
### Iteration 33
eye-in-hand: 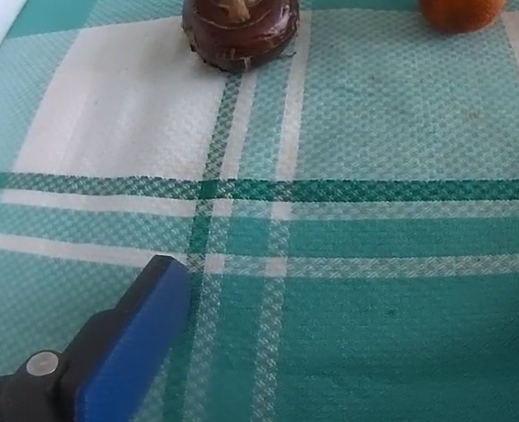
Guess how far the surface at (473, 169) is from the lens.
About 12.4 centimetres from the camera.
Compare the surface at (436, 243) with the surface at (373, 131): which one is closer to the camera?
I'd say the surface at (436, 243).
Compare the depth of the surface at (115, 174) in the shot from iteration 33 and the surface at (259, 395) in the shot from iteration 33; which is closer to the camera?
It looks like the surface at (259, 395) in the shot from iteration 33 is nearer.

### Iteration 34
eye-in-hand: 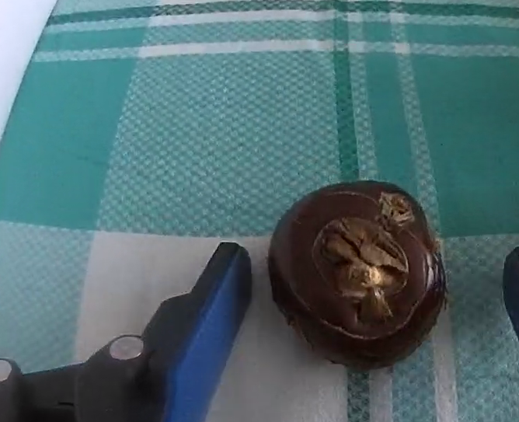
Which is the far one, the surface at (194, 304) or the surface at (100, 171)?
The surface at (100, 171) is more distant.
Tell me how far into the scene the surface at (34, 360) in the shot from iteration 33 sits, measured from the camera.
Maybe 8.1 centimetres.
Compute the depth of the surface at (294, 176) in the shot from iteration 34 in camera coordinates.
Estimated at 14.1 centimetres.
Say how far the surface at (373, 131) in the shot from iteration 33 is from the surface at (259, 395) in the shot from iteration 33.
Roughly 8.1 centimetres.
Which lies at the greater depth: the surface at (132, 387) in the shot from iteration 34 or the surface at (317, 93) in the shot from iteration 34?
Looks like the surface at (317, 93) in the shot from iteration 34.
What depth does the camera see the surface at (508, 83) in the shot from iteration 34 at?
Roughly 14.5 centimetres.
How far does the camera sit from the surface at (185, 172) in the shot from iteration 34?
About 14.8 centimetres.
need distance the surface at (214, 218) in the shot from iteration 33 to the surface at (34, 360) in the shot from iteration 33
They're about 6.7 centimetres apart.
